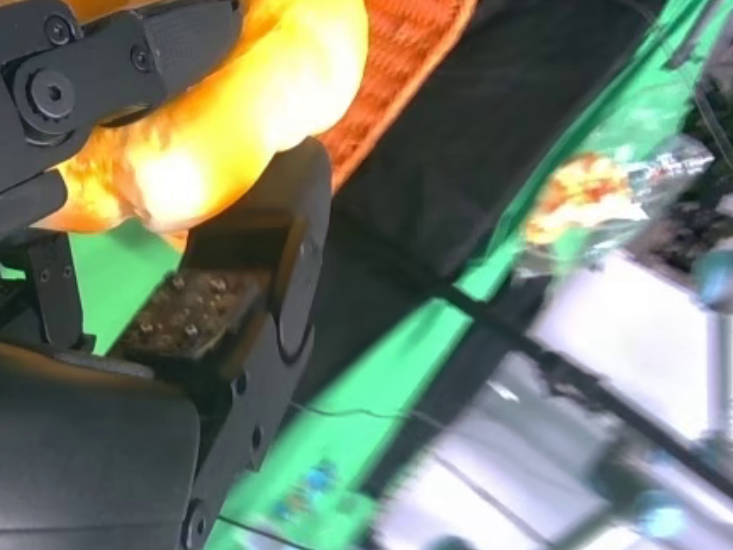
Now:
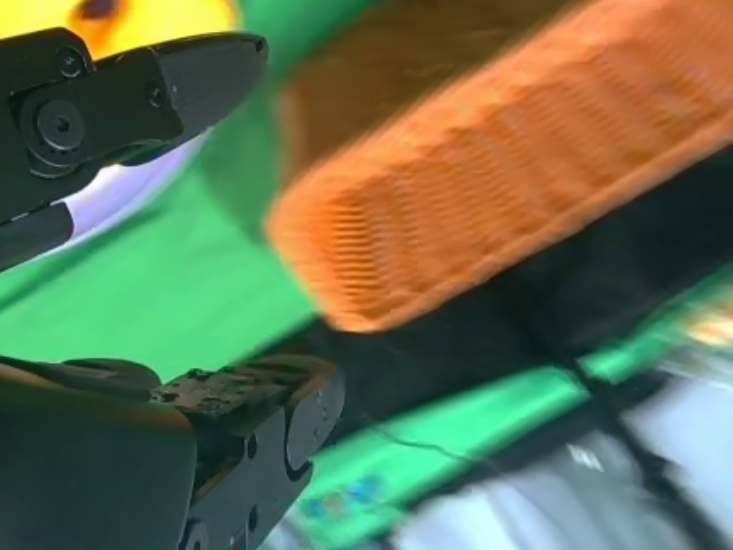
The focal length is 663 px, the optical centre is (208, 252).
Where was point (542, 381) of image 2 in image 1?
[433, 315]
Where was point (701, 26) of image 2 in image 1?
out of view
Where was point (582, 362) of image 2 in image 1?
[459, 286]
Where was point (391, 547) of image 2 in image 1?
[376, 548]
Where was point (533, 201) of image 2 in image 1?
[340, 134]
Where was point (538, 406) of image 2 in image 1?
[439, 345]
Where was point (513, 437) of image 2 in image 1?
[432, 385]
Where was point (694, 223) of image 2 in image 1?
[493, 144]
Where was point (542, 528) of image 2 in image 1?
[497, 473]
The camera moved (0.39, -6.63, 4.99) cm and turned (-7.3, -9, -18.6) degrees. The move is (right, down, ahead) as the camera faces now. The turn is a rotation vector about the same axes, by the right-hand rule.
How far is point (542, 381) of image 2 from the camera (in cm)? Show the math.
Same point in image 1: (433, 315)
Lens distortion: small
Without the rotation = (433, 315) rotated by (7.3, 9, 18.6) degrees = (531, 323)
Disparity in y = 323 - 381 = -58 px
Pixels from centre = 323 - 252 = 71 px
Depth = (focal length * move down - pixels from centre * move ahead) / disparity = (663 * (-6.63) - 71 * 4.99) / (-58) = (-4395.69 - 354.29) / (-58) = -4749.98 / (-58) = 81.9 cm
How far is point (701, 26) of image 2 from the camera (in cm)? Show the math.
Same point in image 1: out of view, so can't triangulate
Depth by eye ~ 37.1 cm
